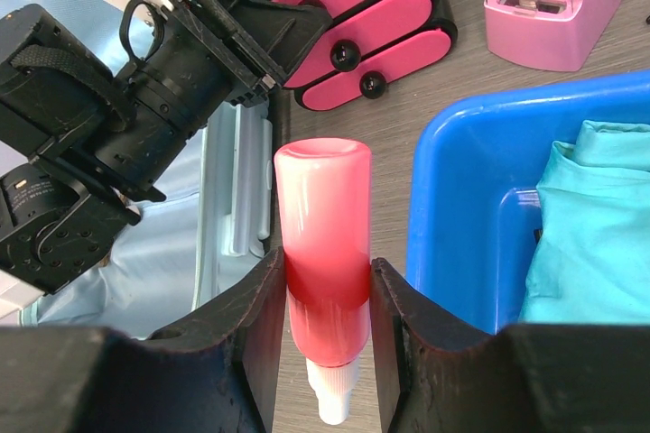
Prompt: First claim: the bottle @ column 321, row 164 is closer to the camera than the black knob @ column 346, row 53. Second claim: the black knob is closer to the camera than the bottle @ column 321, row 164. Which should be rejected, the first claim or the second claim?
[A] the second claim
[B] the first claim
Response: [A] the second claim

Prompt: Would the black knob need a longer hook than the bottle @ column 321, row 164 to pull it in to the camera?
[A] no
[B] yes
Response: [B] yes

